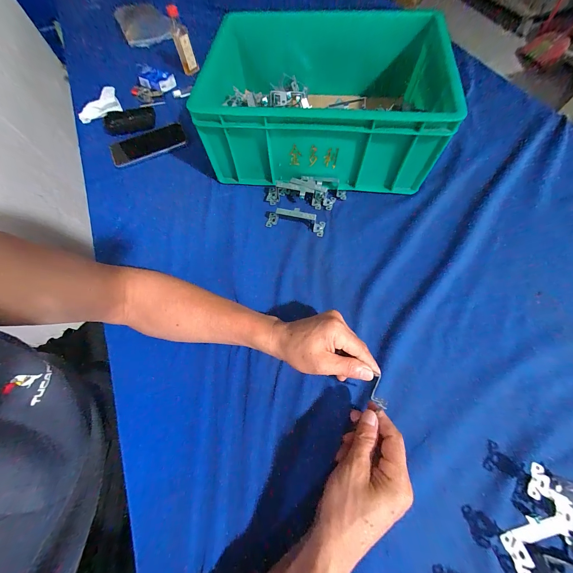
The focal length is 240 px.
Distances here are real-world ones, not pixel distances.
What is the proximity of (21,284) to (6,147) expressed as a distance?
0.967 metres

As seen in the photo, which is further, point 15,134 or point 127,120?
point 15,134

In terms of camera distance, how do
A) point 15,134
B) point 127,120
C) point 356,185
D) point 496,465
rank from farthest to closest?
point 15,134 → point 127,120 → point 356,185 → point 496,465

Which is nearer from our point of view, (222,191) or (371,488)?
(371,488)

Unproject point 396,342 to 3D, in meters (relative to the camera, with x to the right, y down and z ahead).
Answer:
(0.162, 0.081, 0.352)

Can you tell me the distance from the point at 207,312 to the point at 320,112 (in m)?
0.317

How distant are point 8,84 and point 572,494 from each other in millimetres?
1595

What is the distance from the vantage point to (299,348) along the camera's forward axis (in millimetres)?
287

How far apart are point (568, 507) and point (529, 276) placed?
0.292 m

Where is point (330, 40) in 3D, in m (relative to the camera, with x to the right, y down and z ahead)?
(0.089, -0.500, 0.489)

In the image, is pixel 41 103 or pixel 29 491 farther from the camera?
pixel 41 103

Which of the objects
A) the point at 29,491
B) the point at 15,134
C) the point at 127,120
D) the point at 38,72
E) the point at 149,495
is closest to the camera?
the point at 29,491

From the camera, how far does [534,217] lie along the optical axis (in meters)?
0.423

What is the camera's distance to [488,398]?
0.313 metres

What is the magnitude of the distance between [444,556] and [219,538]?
0.813ft

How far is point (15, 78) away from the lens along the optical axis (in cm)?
80.3

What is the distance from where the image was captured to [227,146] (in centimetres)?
40.9

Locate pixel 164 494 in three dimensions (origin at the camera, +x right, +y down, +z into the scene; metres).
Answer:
(-0.160, 0.272, 0.316)

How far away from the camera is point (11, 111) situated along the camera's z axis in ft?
2.642

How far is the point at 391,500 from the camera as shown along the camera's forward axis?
0.216m

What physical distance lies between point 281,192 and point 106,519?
2.001 ft

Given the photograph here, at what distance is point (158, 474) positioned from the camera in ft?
1.080

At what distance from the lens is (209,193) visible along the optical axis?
0.488 metres
